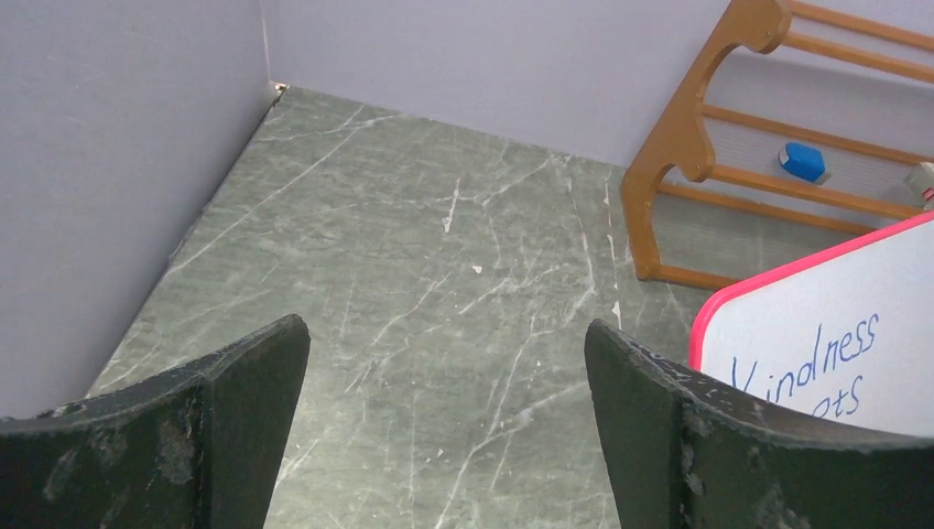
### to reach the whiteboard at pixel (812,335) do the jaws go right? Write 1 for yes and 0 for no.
1

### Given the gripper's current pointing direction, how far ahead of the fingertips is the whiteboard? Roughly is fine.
87 mm

